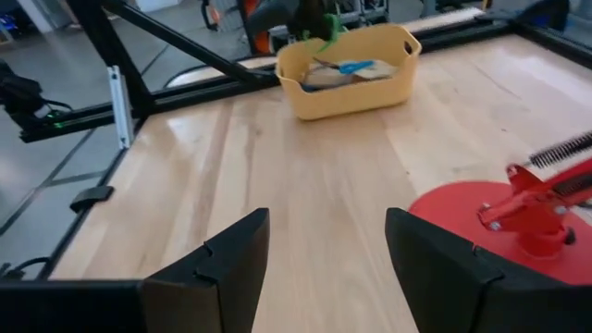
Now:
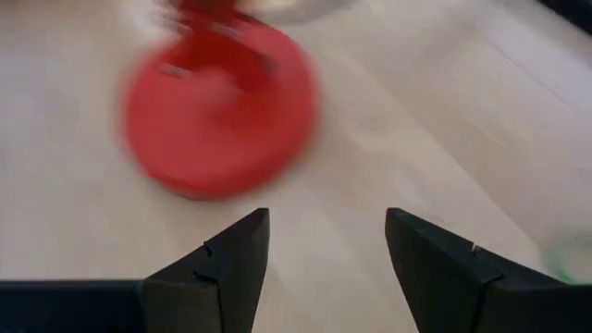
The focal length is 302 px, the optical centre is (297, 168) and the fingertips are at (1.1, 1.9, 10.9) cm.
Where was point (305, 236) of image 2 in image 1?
out of view
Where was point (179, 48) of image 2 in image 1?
[509, 212]
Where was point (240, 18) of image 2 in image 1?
[581, 206]
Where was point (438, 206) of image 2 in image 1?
out of view
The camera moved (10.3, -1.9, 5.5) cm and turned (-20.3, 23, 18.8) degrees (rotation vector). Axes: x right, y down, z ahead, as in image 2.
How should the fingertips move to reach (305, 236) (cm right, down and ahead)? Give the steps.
Match in image 1: out of view, so can't triangulate
Estimated depth ≈ 19.3 cm
Right of the camera = (x - centre x) · depth / focal length = (305 - 297) · 19.3 / 302 = 0.5 cm
Down from the camera = (y - centre y) · depth / focal length = (236 - 168) · 19.3 / 302 = 4.3 cm
Offset = (right, down, depth) - fingertips = (0.5, 4.3, 19.3) - (1.1, 1.9, 10.9) = (-0.6, 2.4, 8.4) cm
Would the fingertips close on that exact spot? no
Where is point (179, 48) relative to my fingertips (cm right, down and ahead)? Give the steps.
Match in image 1: (509, 212)
Lens distortion: small
Corrected for the turn = (509, 212) rotated by (20.3, -23, -18.8) degrees = (353, 62)
Shift in x = 353 - 179 = 174 px
Pixels from centre = 353 - 297 = 56 px
Depth = (focal length · move right - pixels from centre · move ahead) / shift = (302 · 10.3 - 56 · 5.5) / 174 = (3110.6 - 308) / 174 = 2802.6 / 174 = 16.1 cm
Right of the camera = (x - centre x) · depth / focal length = (179 - 297) · 16.1 / 302 = -6.3 cm
Down from the camera = (y - centre y) · depth / focal length = (48 - 168) · 16.1 / 302 = -6.4 cm
Offset = (right, down, depth) - fingertips = (-6.3, -6.4, 16.1) - (1.1, 1.9, 10.9) = (-7.4, -8.3, 5.2) cm
Would the fingertips close on that exact spot? no
